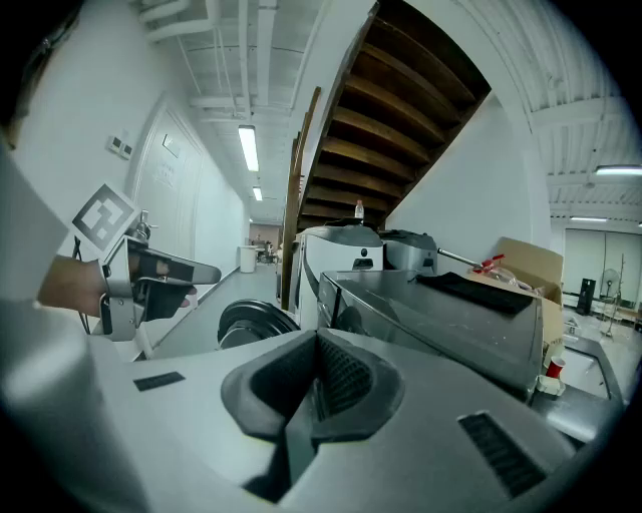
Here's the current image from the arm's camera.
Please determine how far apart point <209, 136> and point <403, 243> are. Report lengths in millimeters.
2801 millimeters

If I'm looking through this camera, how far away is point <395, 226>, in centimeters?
187.4 centimeters

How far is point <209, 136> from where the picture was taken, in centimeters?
154.1 centimeters

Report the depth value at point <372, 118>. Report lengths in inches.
39.3 inches

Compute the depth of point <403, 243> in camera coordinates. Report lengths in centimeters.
117.3 centimeters

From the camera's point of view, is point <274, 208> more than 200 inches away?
no

